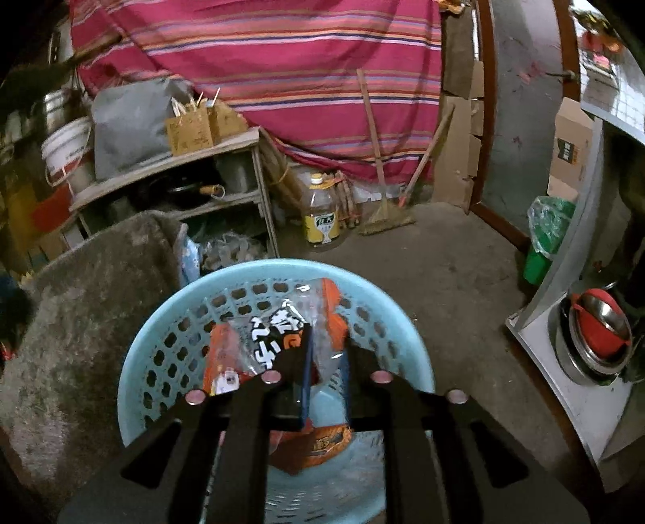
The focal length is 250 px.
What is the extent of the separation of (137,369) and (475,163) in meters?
1.583

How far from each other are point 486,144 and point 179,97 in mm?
1444

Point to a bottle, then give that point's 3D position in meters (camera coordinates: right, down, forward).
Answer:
(321, 214), at (-0.010, -0.210, 1.018)

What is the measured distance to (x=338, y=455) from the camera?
27.5 centimetres

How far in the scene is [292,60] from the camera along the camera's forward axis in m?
0.794

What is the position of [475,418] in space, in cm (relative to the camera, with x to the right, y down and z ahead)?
(4.4, 4.4, 5.2)

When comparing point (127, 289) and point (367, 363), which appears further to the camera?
point (127, 289)

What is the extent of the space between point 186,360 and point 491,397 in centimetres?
78.1

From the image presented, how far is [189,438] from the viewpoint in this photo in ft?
0.151

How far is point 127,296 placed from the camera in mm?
234

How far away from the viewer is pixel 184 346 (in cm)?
22.0

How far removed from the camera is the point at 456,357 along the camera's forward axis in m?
0.667

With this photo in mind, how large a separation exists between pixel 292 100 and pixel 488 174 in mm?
1101

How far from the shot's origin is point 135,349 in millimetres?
163

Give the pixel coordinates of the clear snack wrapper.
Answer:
(278, 331)

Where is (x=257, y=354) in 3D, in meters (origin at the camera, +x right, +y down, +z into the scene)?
(-0.035, 0.048, 0.124)

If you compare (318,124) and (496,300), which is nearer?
(496,300)

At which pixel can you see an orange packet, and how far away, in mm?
(323,448), 286 mm

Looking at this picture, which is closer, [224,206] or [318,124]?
[224,206]

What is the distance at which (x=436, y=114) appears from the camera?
1.101 metres
